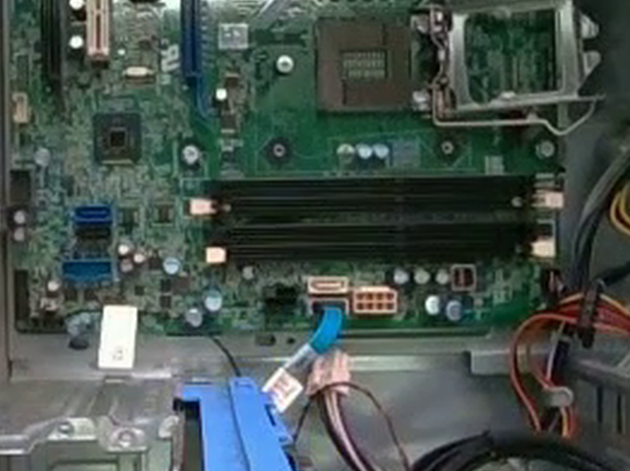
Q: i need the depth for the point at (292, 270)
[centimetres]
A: That's 42.1 centimetres.
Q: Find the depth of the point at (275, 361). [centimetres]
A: The depth is 42.5 centimetres.
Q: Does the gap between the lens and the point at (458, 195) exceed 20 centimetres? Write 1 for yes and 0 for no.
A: 1
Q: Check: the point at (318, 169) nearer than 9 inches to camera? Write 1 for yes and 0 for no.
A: 0
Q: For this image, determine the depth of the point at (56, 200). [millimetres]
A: Its depth is about 408 millimetres.
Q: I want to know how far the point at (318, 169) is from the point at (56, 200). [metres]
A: It comes to 0.116 metres.
